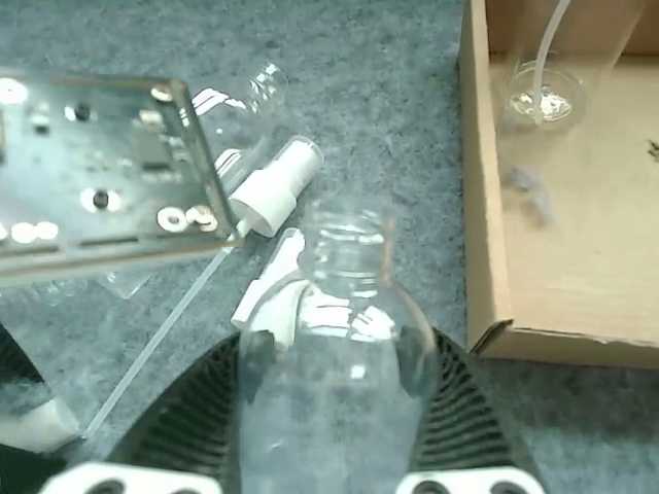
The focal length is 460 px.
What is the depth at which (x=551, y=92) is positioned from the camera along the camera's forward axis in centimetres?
20.5

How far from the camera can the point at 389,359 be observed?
0.351ft

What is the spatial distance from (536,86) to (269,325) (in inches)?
6.39

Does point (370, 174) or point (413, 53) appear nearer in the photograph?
point (370, 174)

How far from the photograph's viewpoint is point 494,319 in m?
0.131

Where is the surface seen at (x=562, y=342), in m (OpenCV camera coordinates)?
(0.064, 0.027, 0.136)

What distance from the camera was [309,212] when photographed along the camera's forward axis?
0.198 m

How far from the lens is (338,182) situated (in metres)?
0.203

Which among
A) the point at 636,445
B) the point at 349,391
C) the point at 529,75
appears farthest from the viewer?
the point at 529,75

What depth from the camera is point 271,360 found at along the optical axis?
0.344 ft

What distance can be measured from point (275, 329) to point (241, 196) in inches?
3.42

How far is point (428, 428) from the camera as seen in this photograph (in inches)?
3.71

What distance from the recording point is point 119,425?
165mm

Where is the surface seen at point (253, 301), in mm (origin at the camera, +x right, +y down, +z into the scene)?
(-31, 19, 166)

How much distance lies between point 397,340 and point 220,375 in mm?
40

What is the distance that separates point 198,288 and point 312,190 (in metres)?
0.063

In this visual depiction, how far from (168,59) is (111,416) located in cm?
17.4

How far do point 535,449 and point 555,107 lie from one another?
0.469 feet

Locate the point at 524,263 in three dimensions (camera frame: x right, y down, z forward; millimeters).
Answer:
(71, 6, 180)

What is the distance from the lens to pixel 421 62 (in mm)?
230

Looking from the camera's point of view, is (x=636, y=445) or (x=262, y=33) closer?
(x=636, y=445)

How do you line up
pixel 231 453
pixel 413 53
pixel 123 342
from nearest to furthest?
pixel 231 453 → pixel 123 342 → pixel 413 53

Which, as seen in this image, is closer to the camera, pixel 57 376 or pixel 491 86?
pixel 57 376
